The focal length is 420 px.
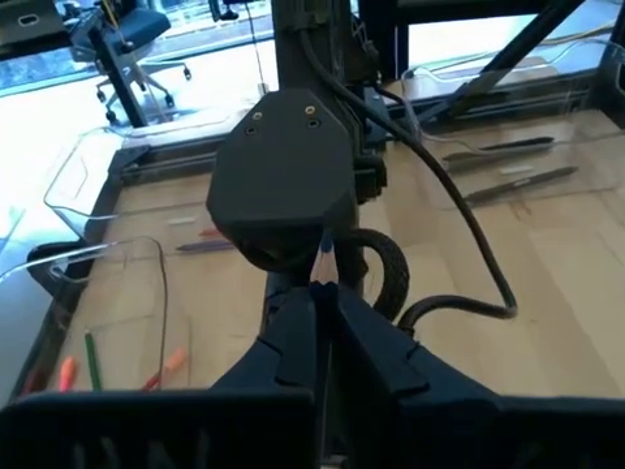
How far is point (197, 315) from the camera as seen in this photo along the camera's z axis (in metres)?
0.456

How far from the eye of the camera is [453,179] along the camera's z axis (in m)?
0.551

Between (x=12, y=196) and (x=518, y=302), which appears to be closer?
(x=518, y=302)

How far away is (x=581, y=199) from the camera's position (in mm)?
496

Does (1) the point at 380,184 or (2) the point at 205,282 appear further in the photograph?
(2) the point at 205,282

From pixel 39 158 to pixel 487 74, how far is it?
2778 millimetres

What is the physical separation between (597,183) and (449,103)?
20.7 centimetres

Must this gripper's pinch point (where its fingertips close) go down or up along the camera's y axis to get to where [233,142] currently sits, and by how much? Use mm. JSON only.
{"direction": "up", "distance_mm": 60}

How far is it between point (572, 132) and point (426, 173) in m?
0.209

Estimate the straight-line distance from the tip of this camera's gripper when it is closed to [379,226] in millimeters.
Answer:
410

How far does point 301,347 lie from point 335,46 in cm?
23.5

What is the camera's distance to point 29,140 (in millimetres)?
2729

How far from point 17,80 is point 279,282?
13.247 feet

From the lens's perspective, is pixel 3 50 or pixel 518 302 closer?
pixel 518 302

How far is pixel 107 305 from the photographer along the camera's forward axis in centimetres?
48.2

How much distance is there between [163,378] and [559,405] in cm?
42.6

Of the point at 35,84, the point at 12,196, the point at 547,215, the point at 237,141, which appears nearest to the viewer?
the point at 237,141

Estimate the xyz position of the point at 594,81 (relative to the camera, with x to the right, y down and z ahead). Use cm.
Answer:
(38.6, -21.0, 59.8)

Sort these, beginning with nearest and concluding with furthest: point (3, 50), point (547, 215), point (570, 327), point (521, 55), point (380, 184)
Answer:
point (380, 184) → point (570, 327) → point (547, 215) → point (521, 55) → point (3, 50)

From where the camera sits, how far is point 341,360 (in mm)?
86

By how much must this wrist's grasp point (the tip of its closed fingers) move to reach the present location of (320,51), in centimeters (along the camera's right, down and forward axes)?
(0.1, -13.3, 15.0)

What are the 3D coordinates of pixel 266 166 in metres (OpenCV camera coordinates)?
(-0.019, -0.028, 0.173)

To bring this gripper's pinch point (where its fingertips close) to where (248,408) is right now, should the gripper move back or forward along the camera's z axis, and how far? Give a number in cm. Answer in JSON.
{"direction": "back", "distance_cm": 7.5}

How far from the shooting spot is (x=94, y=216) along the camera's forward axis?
57.8 cm

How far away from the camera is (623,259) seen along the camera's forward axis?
43.3 cm

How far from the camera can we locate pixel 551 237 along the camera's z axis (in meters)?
0.464

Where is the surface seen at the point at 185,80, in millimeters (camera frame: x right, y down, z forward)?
(-906, -1095, 2951)
